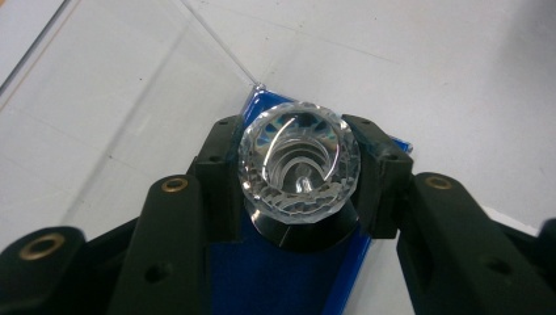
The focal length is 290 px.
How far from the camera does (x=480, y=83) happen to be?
15.5 cm

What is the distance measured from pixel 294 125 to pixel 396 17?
124 mm

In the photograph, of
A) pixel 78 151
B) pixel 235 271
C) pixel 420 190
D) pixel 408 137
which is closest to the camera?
pixel 420 190

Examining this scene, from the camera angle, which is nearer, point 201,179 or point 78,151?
point 201,179

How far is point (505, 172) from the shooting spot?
14.2 centimetres

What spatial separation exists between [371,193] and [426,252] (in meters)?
0.02

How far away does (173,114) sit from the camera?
17.5 cm

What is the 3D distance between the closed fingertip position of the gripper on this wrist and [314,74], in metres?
0.08

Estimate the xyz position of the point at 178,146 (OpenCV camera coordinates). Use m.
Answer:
(-0.059, -0.007, 0.169)

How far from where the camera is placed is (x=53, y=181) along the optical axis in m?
0.17

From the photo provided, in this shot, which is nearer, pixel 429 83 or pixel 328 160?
pixel 328 160

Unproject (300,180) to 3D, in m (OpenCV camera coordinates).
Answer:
(0.007, 0.007, 0.094)

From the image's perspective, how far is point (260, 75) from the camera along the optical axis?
17.4 cm

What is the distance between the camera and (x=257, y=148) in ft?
0.31

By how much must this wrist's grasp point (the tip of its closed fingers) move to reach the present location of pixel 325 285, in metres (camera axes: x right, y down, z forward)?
(0.016, 0.061, 0.018)

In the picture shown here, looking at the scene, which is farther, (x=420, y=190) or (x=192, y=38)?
(x=192, y=38)

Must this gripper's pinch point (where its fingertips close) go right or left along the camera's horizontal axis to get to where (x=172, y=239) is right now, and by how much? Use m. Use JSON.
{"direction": "left", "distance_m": 0.026}

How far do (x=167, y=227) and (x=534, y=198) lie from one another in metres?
0.17

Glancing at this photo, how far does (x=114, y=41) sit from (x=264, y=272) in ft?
0.60

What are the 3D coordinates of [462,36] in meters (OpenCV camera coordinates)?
(0.106, -0.070, 0.163)

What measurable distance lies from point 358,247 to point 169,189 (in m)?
0.09

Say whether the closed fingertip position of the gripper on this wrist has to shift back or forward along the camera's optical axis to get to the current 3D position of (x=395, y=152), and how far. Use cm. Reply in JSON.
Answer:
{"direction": "back", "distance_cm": 2.6}

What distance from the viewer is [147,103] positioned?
179 millimetres

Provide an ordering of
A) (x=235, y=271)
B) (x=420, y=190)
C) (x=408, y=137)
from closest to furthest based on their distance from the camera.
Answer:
(x=420, y=190) < (x=235, y=271) < (x=408, y=137)

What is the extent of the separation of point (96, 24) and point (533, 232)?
0.951 ft

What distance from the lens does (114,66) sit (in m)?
0.19

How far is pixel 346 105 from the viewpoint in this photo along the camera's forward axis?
0.16m
